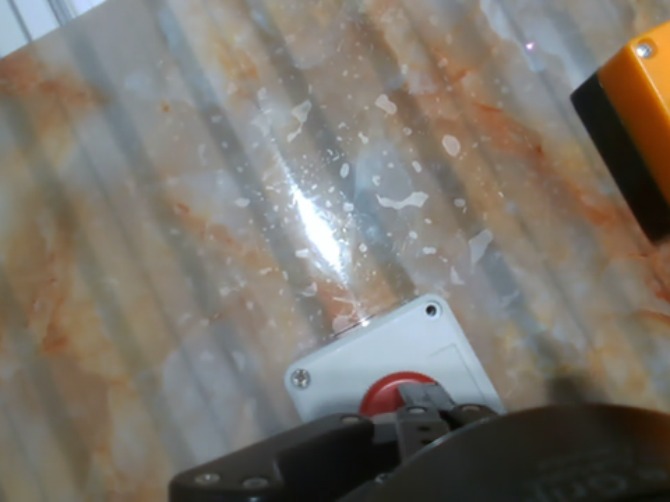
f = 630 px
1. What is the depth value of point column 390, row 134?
I'd estimate 0.325 metres.
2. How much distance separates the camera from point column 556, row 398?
Roughly 0.313 metres from the viewpoint.
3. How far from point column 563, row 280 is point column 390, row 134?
Around 0.113 metres.
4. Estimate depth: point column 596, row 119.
Looks like 0.322 metres.
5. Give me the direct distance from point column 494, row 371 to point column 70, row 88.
approx 0.260 metres
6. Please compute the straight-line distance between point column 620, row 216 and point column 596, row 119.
They're about 0.050 metres apart.
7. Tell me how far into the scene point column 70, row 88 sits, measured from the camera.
Roughly 0.325 metres from the viewpoint.
